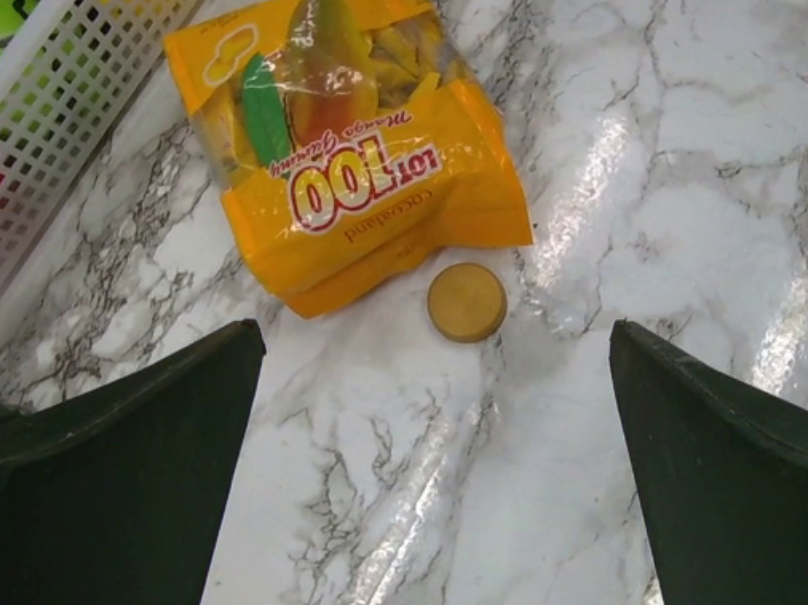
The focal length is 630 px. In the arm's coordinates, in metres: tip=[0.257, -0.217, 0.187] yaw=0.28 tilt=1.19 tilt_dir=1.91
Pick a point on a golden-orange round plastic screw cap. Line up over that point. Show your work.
Golden-orange round plastic screw cap: pixel (467, 305)
Where the gripper would land: (497, 401)
Error right in the picture ≈ -0.013 m
Error up in the picture ≈ 0.045 m
Picture right, in the arm's axes = (cos(yaw), sin(yaw)) = (cos(0.28), sin(0.28)) = (0.961, 0.276)
Picture up, in the arm's axes = (-sin(yaw), cos(yaw)) = (-0.276, 0.961)
Move = error right × picture right + error up × picture up = -0.013 × (0.961, 0.276) + 0.045 × (-0.276, 0.961) = (-0.025, 0.040) m
Goal = tip + move = (0.257, -0.217) + (-0.025, 0.040) = (0.232, -0.177) m
Length of the move = √((-0.025)² + 0.040²) = 0.047 m
Lined up to begin with (within 0.02 m)? 0.047 ≥ 0.02, so no
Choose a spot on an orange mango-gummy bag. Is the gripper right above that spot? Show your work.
Orange mango-gummy bag: pixel (350, 131)
Where the gripper would land: (497, 401)
Error right in the picture ≈ -0.057 m
Error up in the picture ≈ 0.111 m
Picture right, in the arm's axes = (cos(yaw), sin(yaw)) = (cos(0.28), sin(0.28)) = (0.961, 0.276)
Picture up, in the arm's axes = (-sin(yaw), cos(yaw)) = (-0.276, 0.961)
Move = error right × picture right + error up × picture up = -0.057 × (0.961, 0.276) + 0.111 × (-0.276, 0.961) = (-0.085, 0.091) m
Goal = tip + move = (0.257, -0.217) + (-0.085, 0.091) = (0.172, -0.126) m
Length of the move = √((-0.085)² + 0.091²) = 0.125 m
Lined up (within 0.02 m)? 0.125 ≥ 0.02, so no
